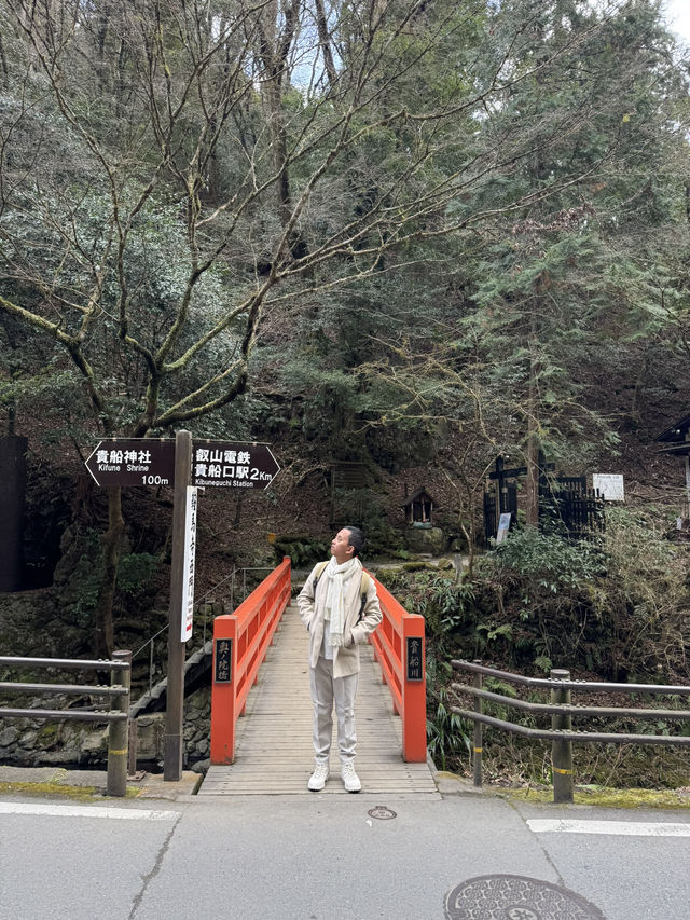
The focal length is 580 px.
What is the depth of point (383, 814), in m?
4.027
